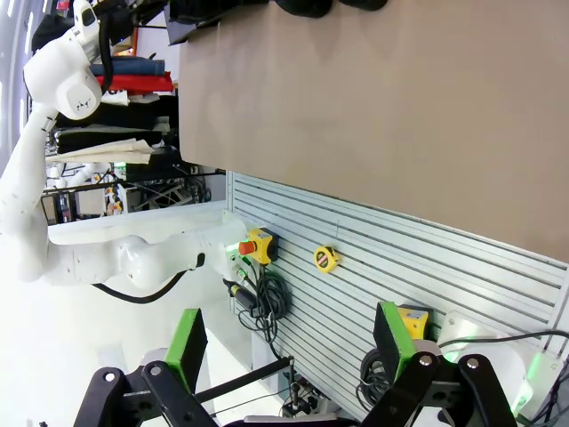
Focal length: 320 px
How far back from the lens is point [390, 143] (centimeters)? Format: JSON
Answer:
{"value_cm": 41.5}
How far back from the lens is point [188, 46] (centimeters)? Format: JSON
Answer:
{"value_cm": 88.5}
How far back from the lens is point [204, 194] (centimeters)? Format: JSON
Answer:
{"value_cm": 328.7}
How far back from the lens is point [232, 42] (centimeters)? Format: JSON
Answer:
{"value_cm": 68.2}
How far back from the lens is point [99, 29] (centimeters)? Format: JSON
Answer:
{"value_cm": 42.3}
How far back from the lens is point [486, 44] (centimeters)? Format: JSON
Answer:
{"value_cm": 27.7}
